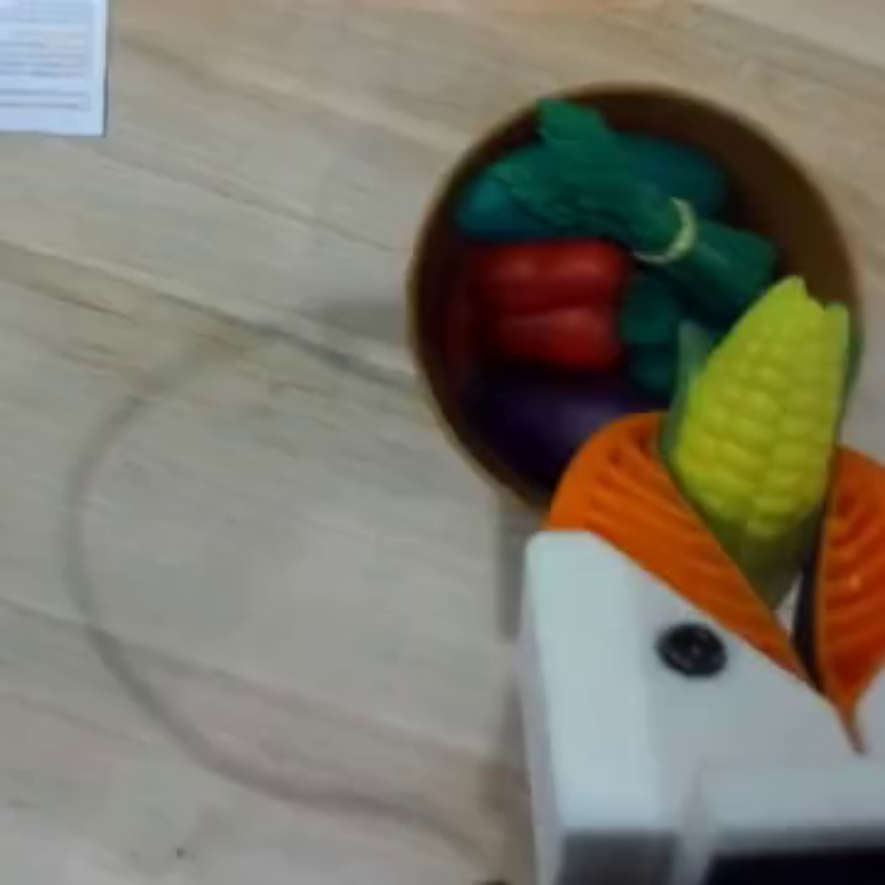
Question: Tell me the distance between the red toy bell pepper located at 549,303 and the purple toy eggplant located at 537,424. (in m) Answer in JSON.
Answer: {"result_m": 0.046}

